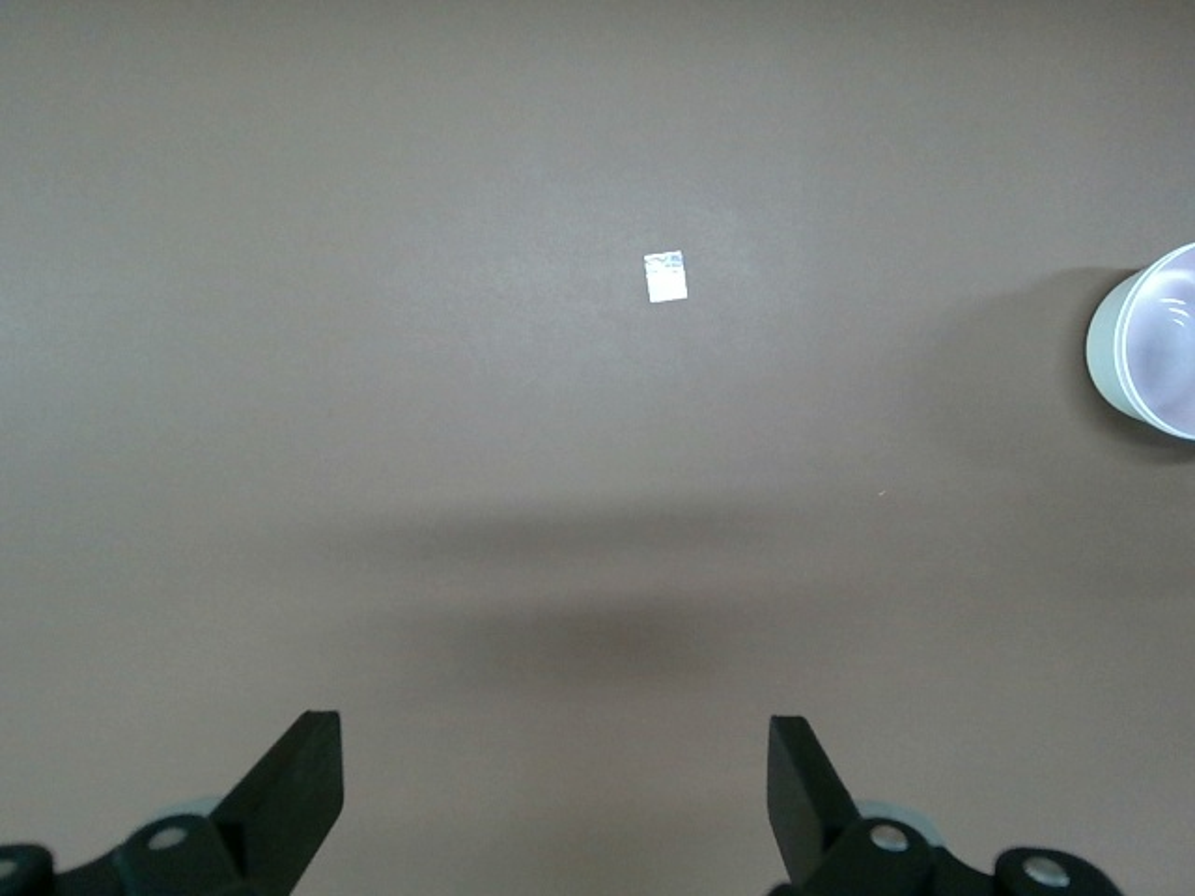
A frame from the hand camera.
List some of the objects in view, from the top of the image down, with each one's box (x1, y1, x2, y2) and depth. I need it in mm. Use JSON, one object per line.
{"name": "light blue cup", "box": [1087, 245, 1195, 441], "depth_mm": 448}
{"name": "small white paper sticker", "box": [644, 250, 687, 302], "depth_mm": 465}

